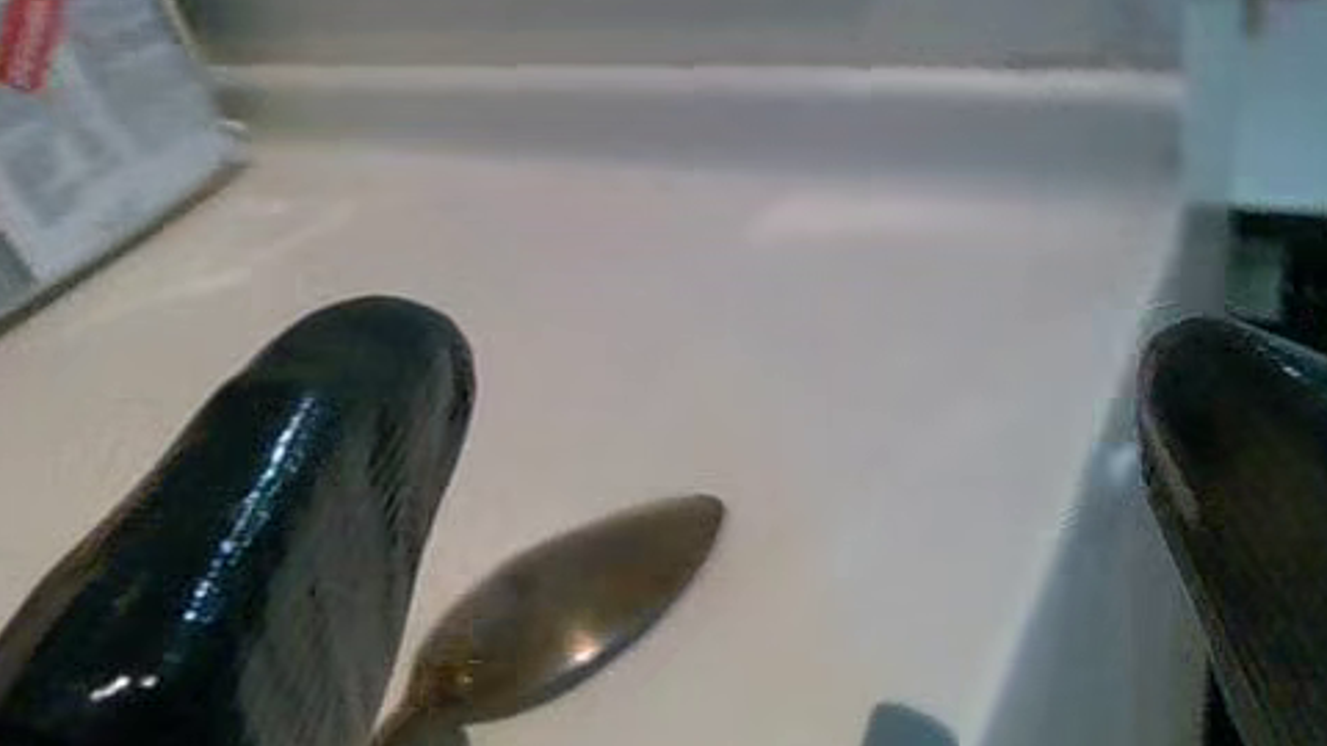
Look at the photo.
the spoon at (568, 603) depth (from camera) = 21.3 centimeters
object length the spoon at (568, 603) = 6.9 centimeters
